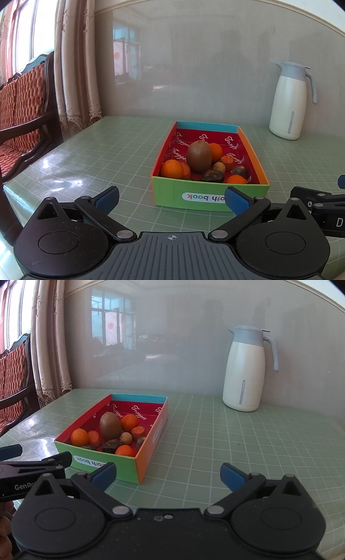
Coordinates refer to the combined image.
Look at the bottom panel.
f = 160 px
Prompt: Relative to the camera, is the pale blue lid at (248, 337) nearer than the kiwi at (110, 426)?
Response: No.

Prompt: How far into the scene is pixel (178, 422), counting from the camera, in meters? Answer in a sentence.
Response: From where the picture was taken, pixel (178, 422) is about 0.407 m away.

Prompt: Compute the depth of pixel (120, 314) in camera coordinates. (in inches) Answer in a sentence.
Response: Pixel (120, 314) lies at roughly 20.3 in from the camera.

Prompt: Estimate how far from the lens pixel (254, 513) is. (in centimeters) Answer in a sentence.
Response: Pixel (254, 513) has a depth from the camera of 5.0 cm.

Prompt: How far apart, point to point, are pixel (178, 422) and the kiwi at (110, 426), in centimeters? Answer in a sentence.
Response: The kiwi at (110, 426) lies at a distance from pixel (178, 422) of about 17.4 cm.

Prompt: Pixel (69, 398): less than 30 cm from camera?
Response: No.

